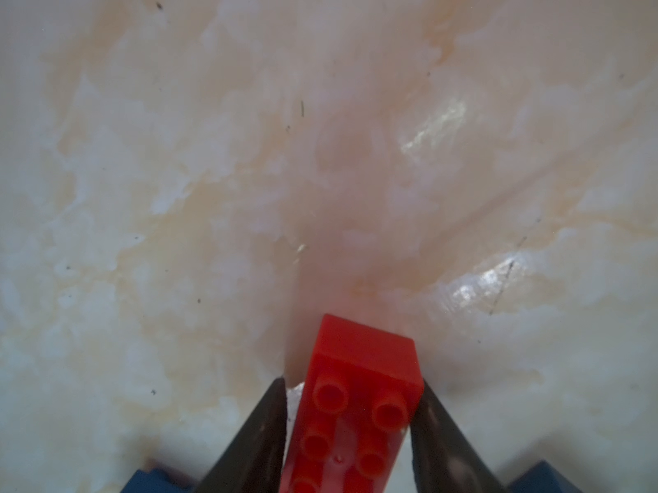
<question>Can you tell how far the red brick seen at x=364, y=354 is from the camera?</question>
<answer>~79 mm</answer>
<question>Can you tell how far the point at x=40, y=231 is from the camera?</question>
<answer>~102 mm</answer>
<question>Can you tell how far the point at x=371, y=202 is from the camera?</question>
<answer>~82 mm</answer>
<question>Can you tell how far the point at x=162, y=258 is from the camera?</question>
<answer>~98 mm</answer>
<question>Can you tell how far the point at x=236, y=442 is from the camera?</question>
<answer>~69 mm</answer>
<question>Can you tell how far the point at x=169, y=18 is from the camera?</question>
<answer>~77 mm</answer>
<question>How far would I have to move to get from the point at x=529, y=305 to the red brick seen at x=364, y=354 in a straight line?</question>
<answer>~54 mm</answer>
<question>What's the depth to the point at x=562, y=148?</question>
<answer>~70 mm</answer>
